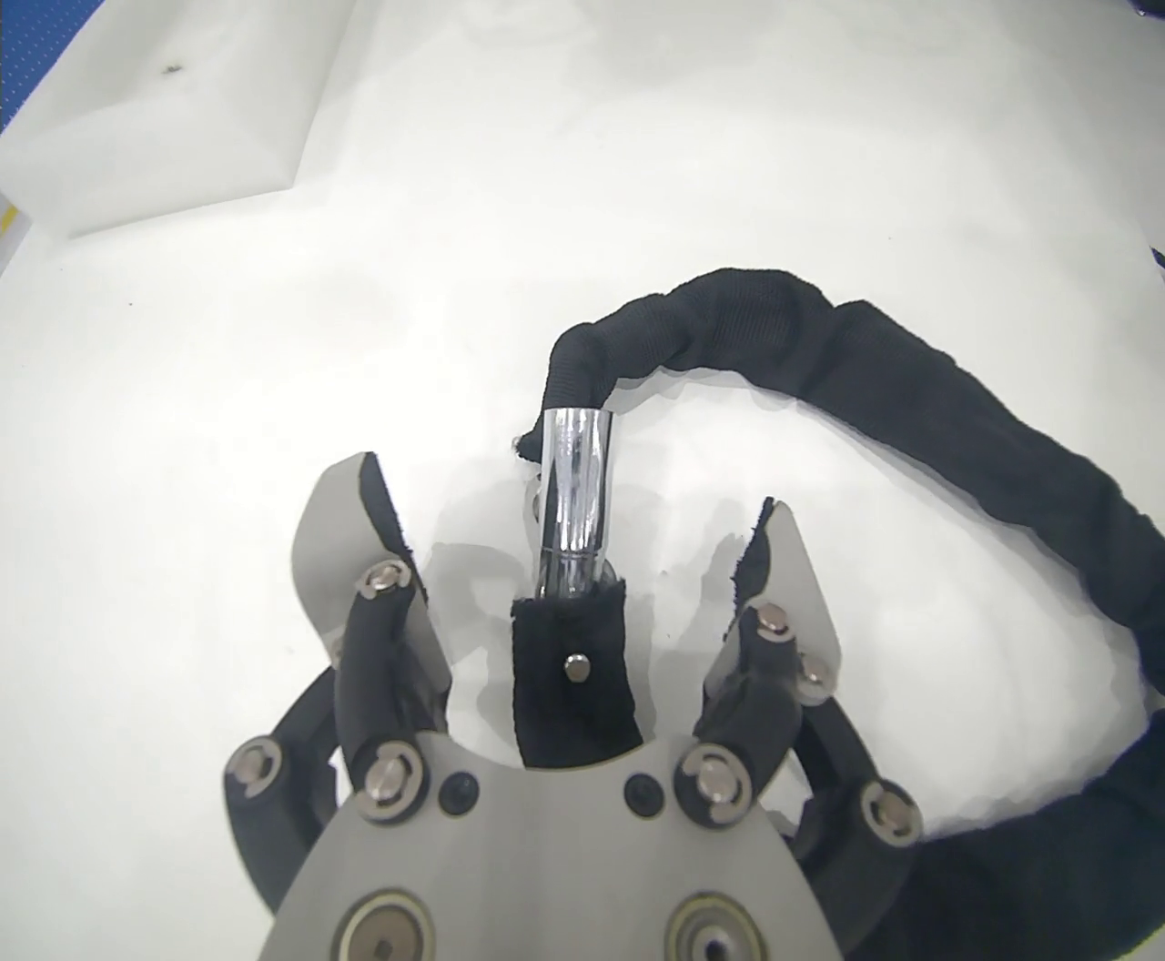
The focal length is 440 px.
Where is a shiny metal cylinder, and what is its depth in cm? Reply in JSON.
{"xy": [576, 435], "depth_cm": 10.5}
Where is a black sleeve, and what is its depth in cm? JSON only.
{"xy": [940, 415], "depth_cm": 12.0}
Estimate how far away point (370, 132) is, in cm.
21.7
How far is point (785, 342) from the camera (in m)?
0.131
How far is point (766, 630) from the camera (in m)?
0.083
